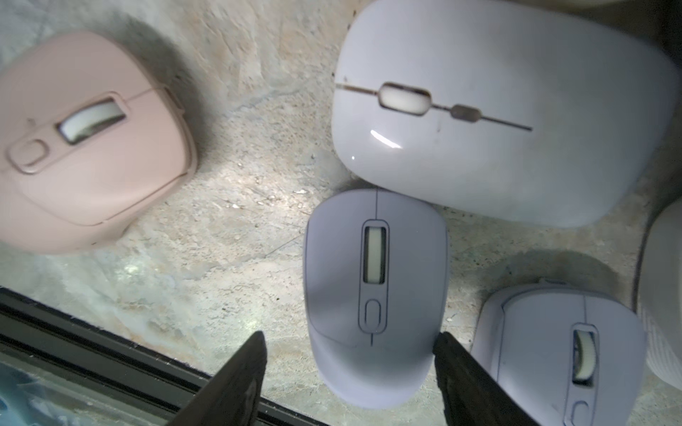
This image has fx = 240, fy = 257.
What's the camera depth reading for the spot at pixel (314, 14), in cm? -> around 8.9 cm
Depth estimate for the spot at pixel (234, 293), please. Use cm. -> around 13.6 cm
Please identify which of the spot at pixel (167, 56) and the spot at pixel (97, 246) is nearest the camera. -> the spot at pixel (167, 56)
